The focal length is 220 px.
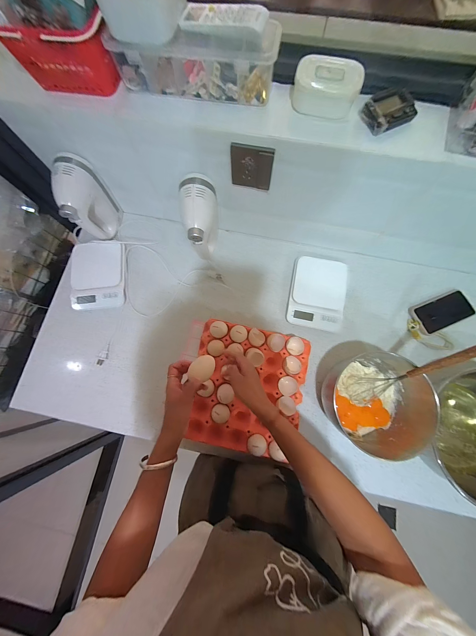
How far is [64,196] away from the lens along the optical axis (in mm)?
504

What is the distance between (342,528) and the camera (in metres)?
0.28

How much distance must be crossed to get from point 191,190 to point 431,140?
1.470 feet

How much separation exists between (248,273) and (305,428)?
0.44m

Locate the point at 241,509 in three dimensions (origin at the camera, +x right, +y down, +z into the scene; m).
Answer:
(0.006, 0.332, 0.381)

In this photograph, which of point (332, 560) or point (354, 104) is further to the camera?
point (354, 104)

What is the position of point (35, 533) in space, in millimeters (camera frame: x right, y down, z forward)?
(-1309, 1388, 1414)

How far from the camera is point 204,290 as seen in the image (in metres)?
0.63

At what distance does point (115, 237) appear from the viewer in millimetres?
673

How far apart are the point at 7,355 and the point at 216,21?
956mm

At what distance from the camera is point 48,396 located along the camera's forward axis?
599mm

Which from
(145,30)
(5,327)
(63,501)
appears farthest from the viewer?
(63,501)

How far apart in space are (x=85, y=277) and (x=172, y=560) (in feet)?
2.12

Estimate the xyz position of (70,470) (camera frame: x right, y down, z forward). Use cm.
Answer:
(-118.7, 107.3, 154.7)

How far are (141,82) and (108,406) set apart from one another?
71.3 cm

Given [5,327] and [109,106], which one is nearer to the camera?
[109,106]

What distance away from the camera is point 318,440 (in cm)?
54.4

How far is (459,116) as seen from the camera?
0.37m

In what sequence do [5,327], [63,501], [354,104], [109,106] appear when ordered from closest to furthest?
[354,104] → [109,106] → [5,327] → [63,501]

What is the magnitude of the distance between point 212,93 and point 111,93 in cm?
19.3

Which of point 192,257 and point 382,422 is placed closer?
point 382,422

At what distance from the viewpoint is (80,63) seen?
364 mm

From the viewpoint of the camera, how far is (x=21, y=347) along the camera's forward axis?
28.36 inches
